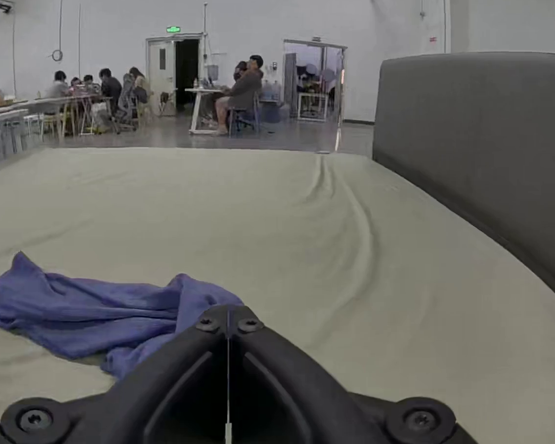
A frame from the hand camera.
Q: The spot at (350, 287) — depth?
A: 47.8 cm from the camera.
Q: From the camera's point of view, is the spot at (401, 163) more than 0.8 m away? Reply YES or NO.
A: YES
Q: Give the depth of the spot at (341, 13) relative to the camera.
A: 582.9 cm, roughly.
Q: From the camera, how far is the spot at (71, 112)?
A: Close to 371.4 cm.
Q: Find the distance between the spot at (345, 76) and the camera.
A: Estimated at 666.4 cm.
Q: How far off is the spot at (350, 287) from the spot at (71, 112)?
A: 533.9 cm or so.
